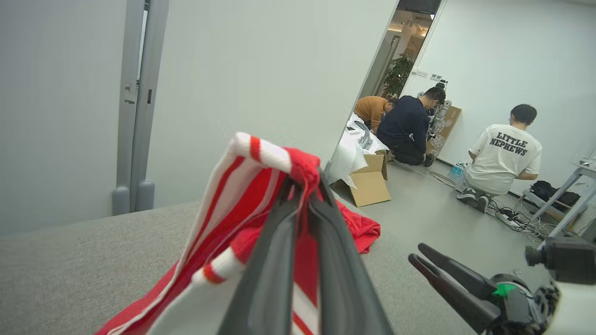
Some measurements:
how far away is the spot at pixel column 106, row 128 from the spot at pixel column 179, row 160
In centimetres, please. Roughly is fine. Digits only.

20

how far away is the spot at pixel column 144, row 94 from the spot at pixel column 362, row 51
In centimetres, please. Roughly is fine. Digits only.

83

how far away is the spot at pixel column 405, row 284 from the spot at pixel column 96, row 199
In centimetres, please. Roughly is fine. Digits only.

72

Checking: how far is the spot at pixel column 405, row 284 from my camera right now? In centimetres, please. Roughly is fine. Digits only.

38

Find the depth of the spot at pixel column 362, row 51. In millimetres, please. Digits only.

962

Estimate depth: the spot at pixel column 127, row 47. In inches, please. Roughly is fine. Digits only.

18

